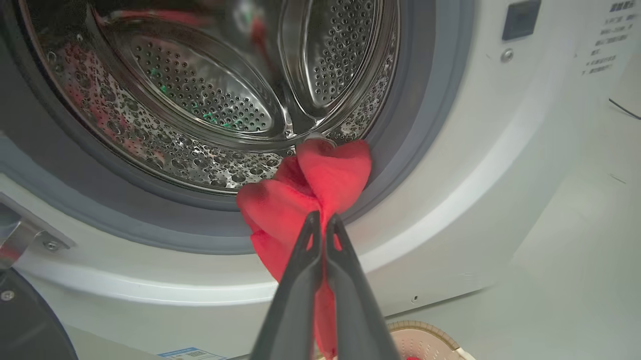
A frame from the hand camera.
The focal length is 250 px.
The actual distance between point (567, 28) and point (478, 302) is close to 49.8 centimetres.
The scene depth at point (576, 97) is 16.0 centimetres.
The distance from the camera to point (143, 230) is 21.3 centimetres.
The distance from the camera to point (544, 339) is 42.8 centimetres.
